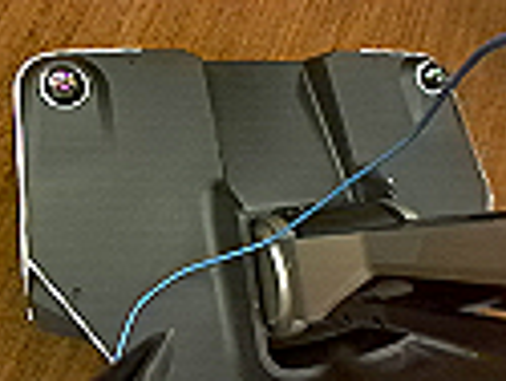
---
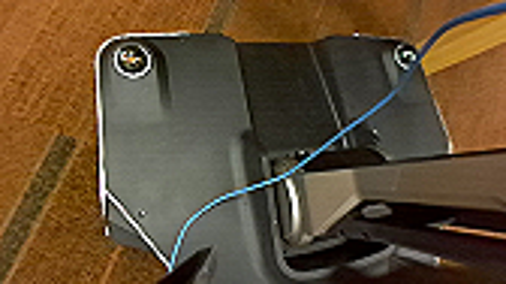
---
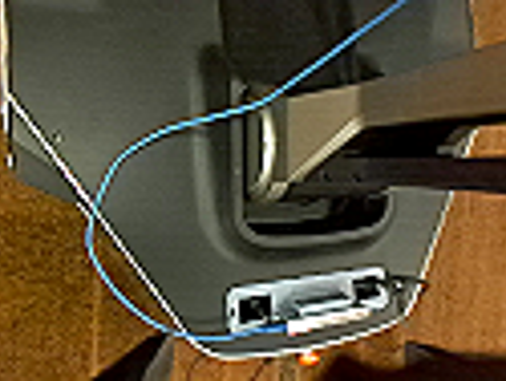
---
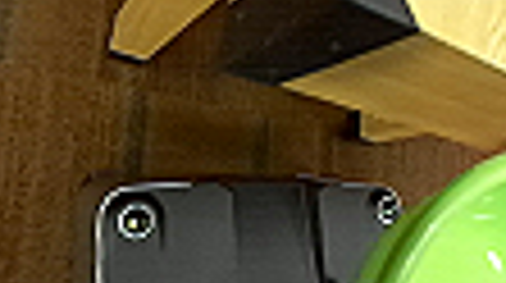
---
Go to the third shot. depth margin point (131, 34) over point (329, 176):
6.7 centimetres
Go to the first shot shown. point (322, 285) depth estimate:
33.3 centimetres
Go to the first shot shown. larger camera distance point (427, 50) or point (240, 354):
point (427, 50)
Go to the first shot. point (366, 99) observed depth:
56.3 centimetres
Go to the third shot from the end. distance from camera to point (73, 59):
67.0 centimetres
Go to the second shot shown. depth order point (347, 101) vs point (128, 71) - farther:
point (347, 101)
